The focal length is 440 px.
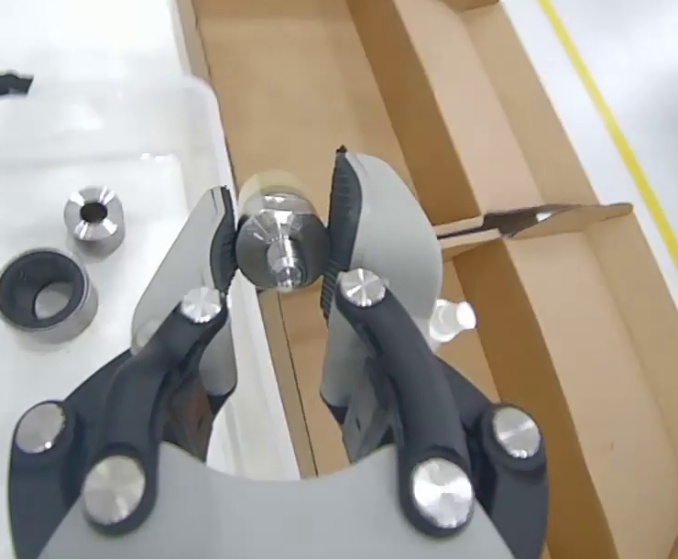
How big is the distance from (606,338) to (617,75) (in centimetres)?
183.7

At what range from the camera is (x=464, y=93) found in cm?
45.8

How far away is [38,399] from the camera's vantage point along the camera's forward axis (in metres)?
0.297

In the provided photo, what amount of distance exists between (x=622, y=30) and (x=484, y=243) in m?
2.220

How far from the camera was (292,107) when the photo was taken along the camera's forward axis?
1.352 feet

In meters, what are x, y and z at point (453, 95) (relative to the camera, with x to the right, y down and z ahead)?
(0.114, -0.184, 0.428)

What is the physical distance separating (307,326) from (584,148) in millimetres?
1582

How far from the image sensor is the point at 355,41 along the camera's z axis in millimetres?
460

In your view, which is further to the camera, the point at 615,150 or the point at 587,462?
the point at 615,150

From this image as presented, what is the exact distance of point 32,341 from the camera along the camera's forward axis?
30.0cm

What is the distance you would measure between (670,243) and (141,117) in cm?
190.0

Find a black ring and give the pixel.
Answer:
[43, 296]

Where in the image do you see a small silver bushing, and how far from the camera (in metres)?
(95,219), 0.292 metres

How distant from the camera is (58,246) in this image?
315mm

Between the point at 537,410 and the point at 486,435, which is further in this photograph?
the point at 537,410

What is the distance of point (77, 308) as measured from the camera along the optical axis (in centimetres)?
25.3

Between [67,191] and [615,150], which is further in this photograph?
[615,150]

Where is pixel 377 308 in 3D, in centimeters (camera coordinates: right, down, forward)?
(0.7, 0.6, 8.9)

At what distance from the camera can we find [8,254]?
0.985ft
